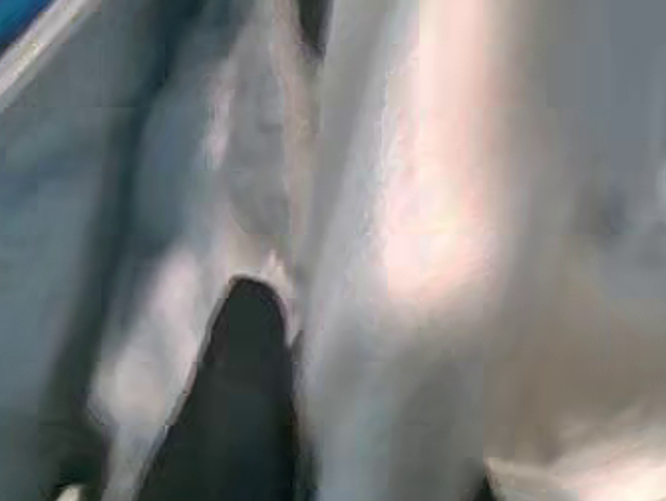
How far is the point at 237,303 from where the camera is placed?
0.082 meters

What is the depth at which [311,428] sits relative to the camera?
0.067m

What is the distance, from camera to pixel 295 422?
70mm

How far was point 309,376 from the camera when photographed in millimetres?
67

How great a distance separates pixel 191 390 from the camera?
0.076 meters

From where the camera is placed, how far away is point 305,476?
6.8cm

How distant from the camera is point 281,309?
8.5cm
